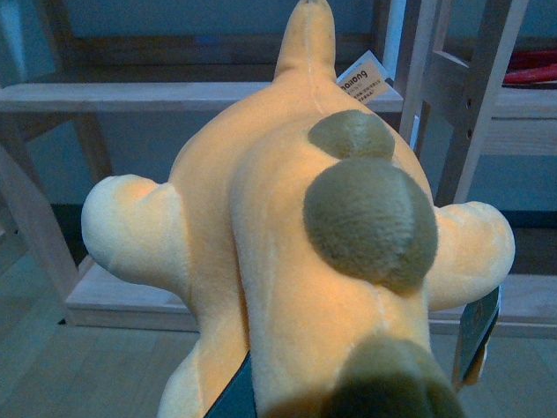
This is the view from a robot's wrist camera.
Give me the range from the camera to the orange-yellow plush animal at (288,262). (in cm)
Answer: 6.2 cm
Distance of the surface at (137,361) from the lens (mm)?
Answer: 665 mm
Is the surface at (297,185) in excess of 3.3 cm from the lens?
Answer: yes
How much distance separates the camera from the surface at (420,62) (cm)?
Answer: 48.1 cm
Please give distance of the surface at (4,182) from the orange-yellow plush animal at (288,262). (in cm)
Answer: 69.5 cm
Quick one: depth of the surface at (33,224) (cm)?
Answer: 66.7 cm
